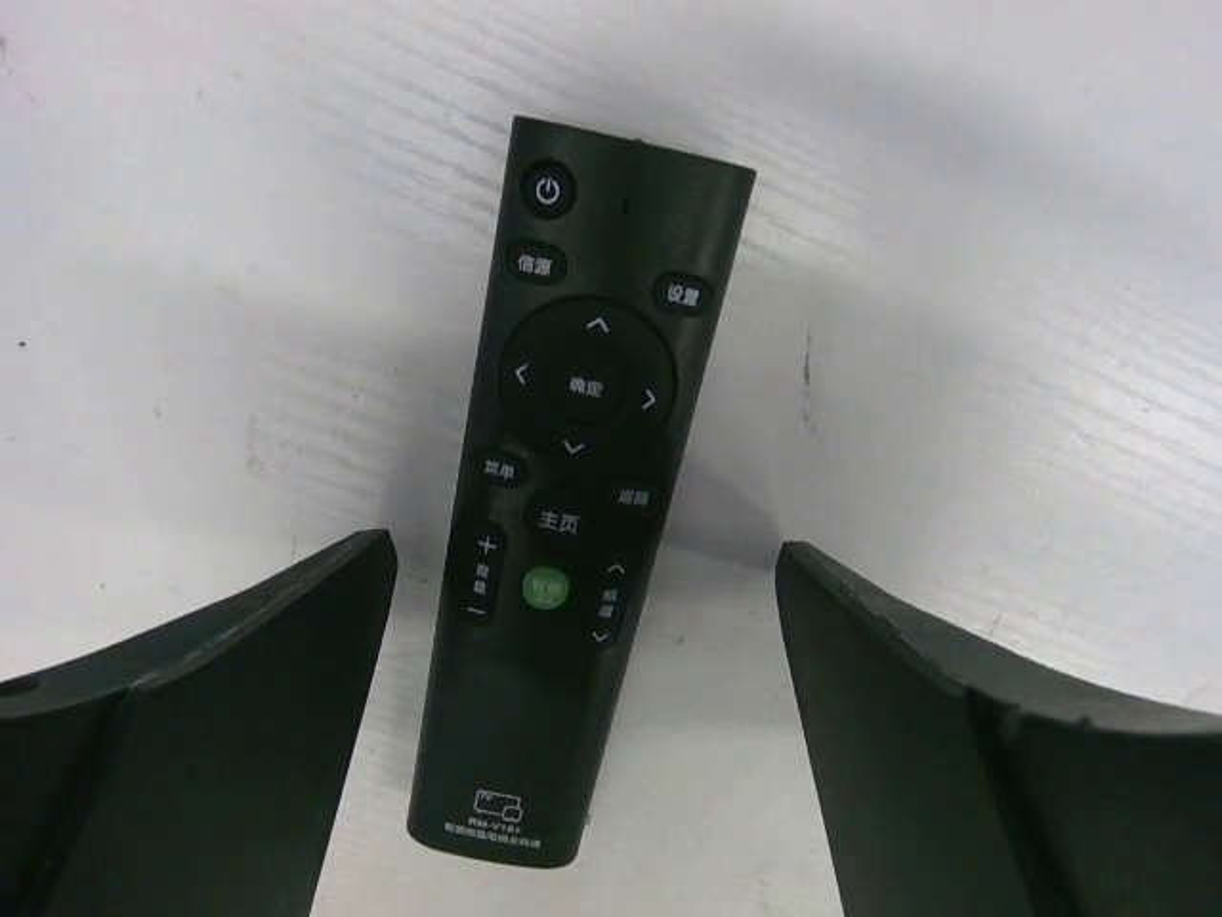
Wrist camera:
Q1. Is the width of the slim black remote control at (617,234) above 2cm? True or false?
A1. True

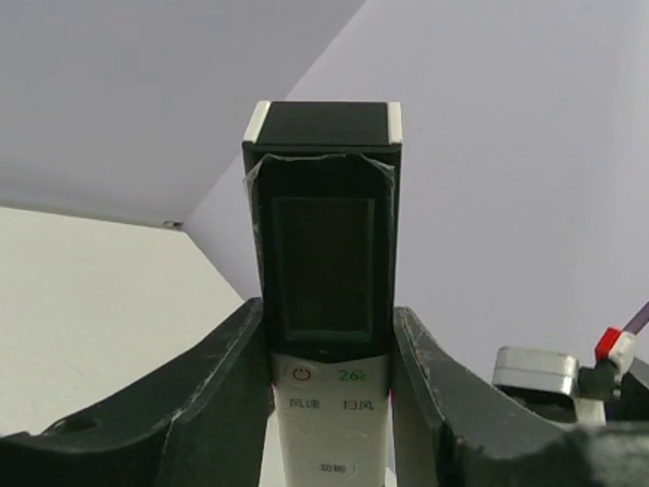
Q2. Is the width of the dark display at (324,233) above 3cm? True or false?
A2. False

